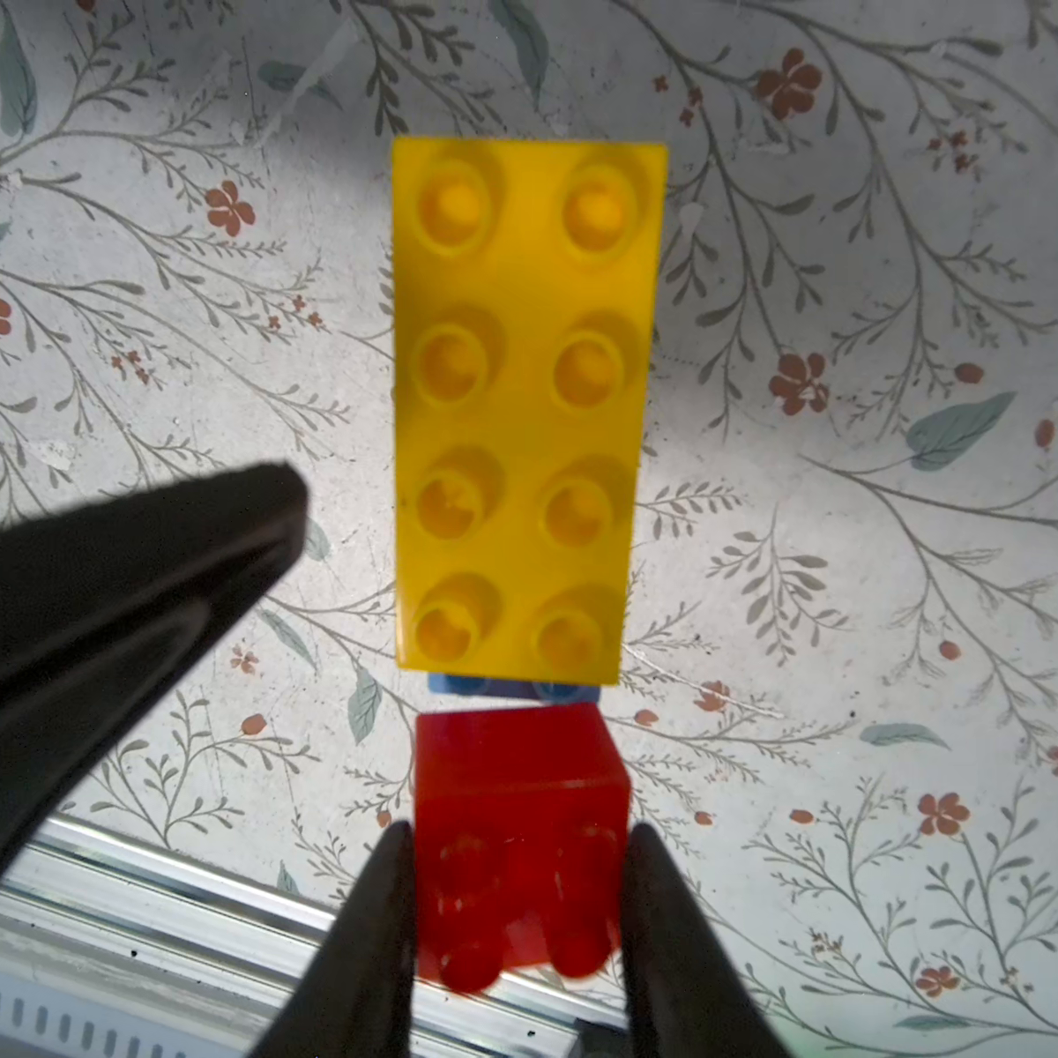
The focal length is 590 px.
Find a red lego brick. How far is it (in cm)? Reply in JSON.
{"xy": [517, 823], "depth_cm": 8.4}
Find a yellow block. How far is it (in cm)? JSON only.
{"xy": [523, 402], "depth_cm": 7.5}
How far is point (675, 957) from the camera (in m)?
0.070
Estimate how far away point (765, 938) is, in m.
0.243
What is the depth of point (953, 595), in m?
0.199
